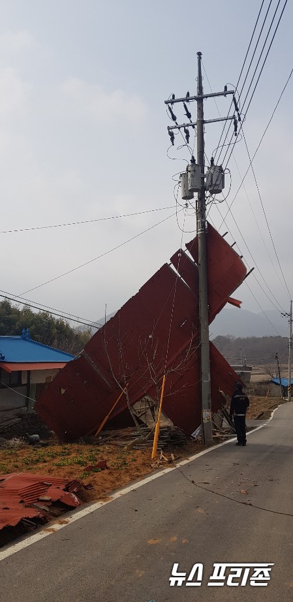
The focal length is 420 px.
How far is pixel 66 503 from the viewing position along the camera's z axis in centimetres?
596

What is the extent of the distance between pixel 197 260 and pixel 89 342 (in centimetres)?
425

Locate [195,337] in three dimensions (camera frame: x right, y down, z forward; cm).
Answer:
(149, 113, 1284)

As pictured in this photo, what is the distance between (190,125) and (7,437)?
13.0 m

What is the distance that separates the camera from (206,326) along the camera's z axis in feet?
40.8

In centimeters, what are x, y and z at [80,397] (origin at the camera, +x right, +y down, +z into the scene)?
(-204, 299, 1305)

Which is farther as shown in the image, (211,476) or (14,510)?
(211,476)

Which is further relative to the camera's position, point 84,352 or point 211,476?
point 84,352

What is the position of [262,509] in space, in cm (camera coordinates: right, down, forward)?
(169, 304, 612)

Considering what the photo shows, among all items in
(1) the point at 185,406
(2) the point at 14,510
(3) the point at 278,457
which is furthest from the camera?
(1) the point at 185,406

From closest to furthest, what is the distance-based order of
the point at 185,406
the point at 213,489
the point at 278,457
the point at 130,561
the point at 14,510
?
the point at 130,561 < the point at 14,510 < the point at 213,489 < the point at 278,457 < the point at 185,406

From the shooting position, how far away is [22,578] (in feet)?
13.0

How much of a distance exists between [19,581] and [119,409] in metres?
9.13

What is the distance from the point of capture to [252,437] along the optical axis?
52.2 feet

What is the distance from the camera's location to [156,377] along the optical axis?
11.7 meters

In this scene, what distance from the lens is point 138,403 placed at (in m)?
14.0

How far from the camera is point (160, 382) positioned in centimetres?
1247

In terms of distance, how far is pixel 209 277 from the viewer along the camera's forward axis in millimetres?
12960

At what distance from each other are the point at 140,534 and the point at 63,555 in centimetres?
103

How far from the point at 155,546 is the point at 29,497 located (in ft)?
6.90

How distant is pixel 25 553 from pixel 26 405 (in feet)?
46.6

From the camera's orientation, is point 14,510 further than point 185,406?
No

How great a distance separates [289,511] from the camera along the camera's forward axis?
6012 millimetres
